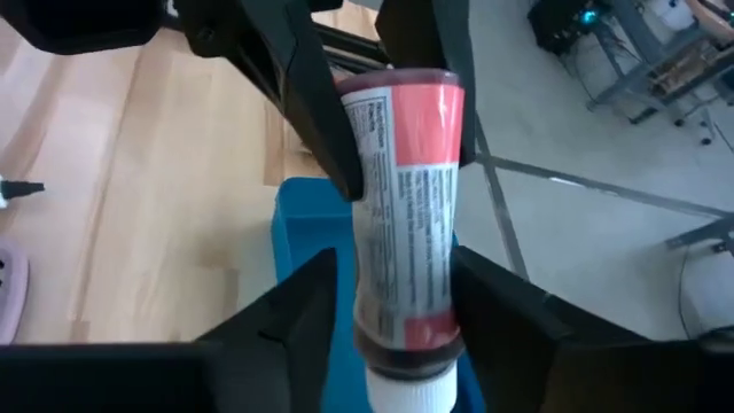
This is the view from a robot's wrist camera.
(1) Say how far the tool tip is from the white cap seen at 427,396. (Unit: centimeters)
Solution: Around 3.6 centimeters, I'd say.
